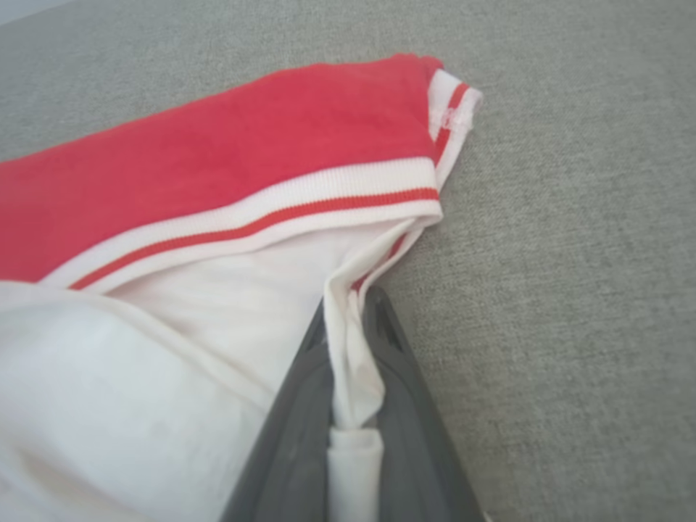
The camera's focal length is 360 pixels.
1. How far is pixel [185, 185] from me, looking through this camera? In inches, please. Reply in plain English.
The depth of pixel [185, 185] is 4.6 in.
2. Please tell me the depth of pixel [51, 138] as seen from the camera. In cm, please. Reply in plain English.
Pixel [51, 138] is at a depth of 15.7 cm.
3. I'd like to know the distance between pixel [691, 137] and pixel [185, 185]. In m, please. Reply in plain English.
The direct distance between pixel [691, 137] and pixel [185, 185] works out to 0.158 m.
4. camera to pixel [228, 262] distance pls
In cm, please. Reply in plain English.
Along the camera's viewing axis, pixel [228, 262] is 10.6 cm out.
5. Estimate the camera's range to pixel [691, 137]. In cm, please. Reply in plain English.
The estimated depth of pixel [691, 137] from the camera is 10.4 cm.
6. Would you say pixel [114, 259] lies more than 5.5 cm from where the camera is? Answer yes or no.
yes
